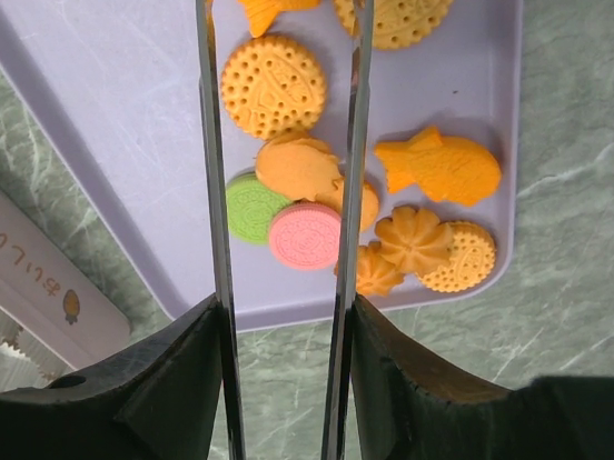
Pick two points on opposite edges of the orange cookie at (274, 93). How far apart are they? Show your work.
Actual size ≈ 4.1 cm
Opposite edges: (261, 38), (284, 131)
Size in pixels = sqrt((284 - 261)^2 + (131 - 38)^2) = 96 px
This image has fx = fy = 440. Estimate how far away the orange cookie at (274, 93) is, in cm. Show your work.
Distance from the camera = focal length * actual size / size in pixels = 440 * 4.1 / 96 = 18.8 cm
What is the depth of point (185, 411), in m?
0.098
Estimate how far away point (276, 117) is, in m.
0.202
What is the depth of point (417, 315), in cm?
30.5
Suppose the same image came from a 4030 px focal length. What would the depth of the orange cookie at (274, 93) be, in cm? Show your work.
Distance from the camera = focal length * actual size / size in pixels = 4030 * 4.1 / 96 = 172.1 cm
